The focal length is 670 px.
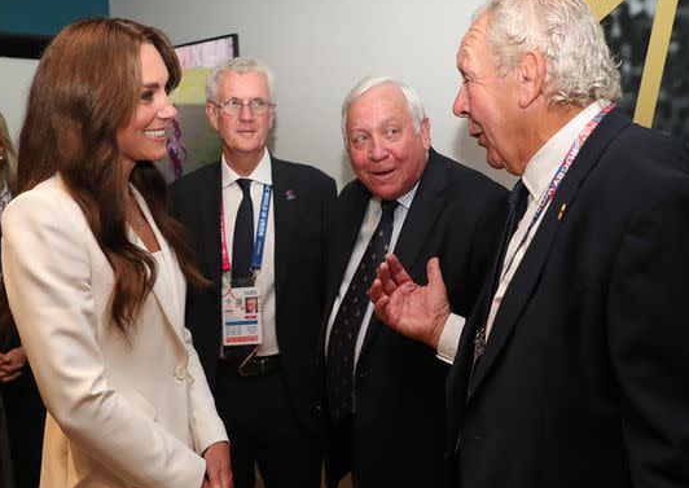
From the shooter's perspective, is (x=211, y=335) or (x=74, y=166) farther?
(x=211, y=335)

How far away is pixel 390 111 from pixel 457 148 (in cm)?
44

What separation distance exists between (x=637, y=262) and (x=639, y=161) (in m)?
0.17

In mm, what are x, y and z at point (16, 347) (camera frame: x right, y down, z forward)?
(-1395, 440, 2820)

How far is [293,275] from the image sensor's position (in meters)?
2.48

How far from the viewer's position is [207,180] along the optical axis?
103 inches

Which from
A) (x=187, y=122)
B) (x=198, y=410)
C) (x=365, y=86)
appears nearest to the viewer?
(x=198, y=410)

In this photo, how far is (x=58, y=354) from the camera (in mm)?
1205

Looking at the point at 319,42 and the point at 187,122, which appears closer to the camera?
the point at 319,42

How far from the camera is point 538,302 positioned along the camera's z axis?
1076mm

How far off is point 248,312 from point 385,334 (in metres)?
0.58

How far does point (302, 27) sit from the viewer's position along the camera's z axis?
316 centimetres

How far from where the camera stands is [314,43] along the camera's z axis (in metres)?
3.12

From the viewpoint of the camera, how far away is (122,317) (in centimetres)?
133

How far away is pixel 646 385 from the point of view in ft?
3.07

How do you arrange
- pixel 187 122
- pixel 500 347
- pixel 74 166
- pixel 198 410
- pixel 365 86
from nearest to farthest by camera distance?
1. pixel 500 347
2. pixel 74 166
3. pixel 198 410
4. pixel 365 86
5. pixel 187 122

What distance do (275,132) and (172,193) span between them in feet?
2.94

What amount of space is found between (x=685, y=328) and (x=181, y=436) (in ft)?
3.51

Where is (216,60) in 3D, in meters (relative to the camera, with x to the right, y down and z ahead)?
(-0.68, -0.98, 3.59)

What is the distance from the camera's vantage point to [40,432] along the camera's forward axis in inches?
112

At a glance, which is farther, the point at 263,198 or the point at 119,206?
the point at 263,198

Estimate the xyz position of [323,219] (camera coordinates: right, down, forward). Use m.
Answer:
(-0.08, -0.10, 2.59)

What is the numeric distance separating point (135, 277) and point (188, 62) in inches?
107
